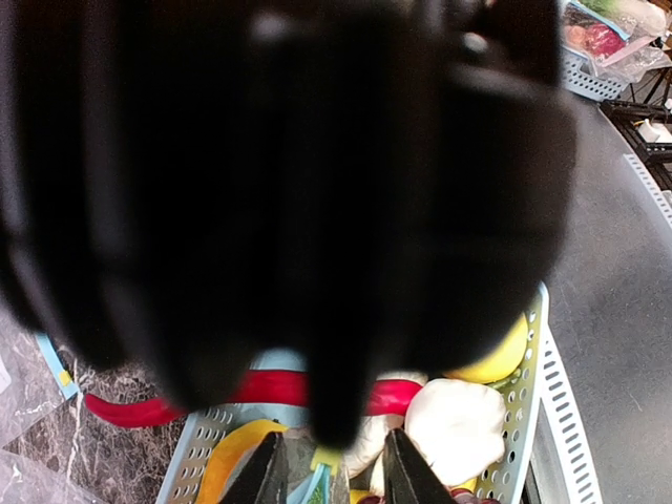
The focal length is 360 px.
From the viewpoint of this photo, the spot at column 112, row 405 is 16.7 cm away.
From the viewpoint of this photo, the spot at column 110, row 392 is 26.8 cm away.
From the viewpoint of this photo, the spot at column 603, row 433 is 25.0 cm away.
From the viewpoint of this photo, the spot at column 429, row 469 is 6.7 cm away.
From the viewpoint of this photo, the spot at column 421, row 477 is 6.5 cm away.
From the viewpoint of this photo, the spot at column 59, row 418 is 25.0 cm away.
The 3D distance between the spot at column 110, row 392 and the spot at column 112, row 405 comes to 13.1 cm.
